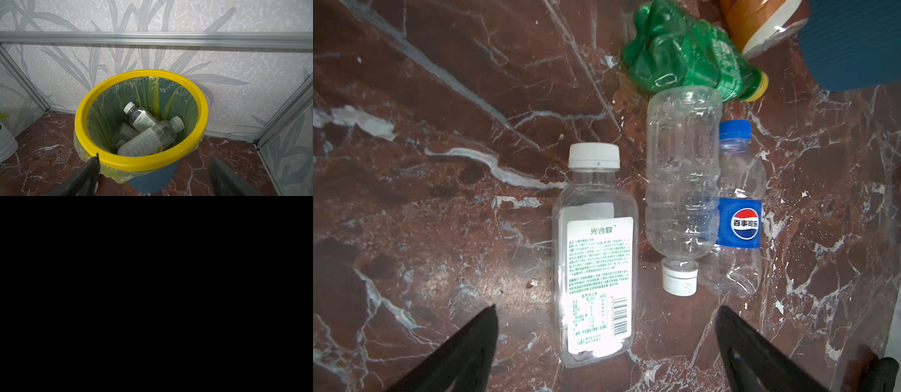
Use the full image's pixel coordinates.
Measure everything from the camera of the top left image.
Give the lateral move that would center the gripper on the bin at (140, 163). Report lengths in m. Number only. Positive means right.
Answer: -0.014
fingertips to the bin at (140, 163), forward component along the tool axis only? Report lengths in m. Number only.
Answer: 0.035
